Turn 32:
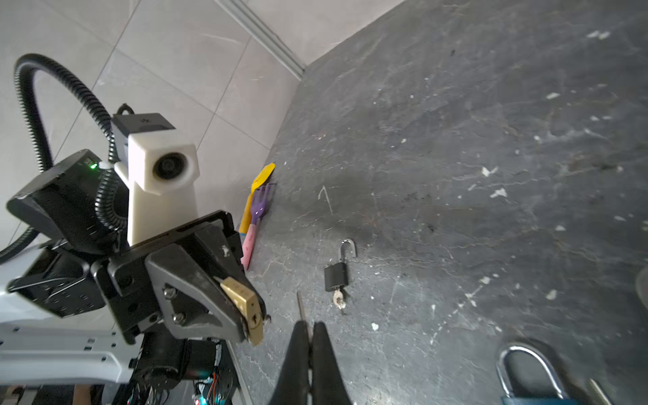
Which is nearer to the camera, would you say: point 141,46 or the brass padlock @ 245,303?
brass padlock @ 245,303
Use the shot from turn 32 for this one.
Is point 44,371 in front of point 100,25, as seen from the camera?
yes
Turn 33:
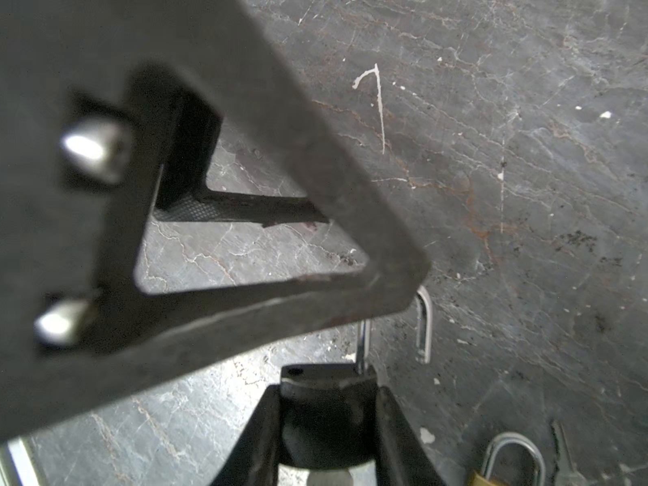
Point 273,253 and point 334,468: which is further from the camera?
point 273,253
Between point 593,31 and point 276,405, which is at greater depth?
point 593,31
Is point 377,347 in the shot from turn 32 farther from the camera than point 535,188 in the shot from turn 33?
yes
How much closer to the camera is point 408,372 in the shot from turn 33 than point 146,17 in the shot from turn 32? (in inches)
16.7
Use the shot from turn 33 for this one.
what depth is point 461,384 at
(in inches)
6.0
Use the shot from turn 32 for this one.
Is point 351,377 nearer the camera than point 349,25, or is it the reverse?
point 351,377
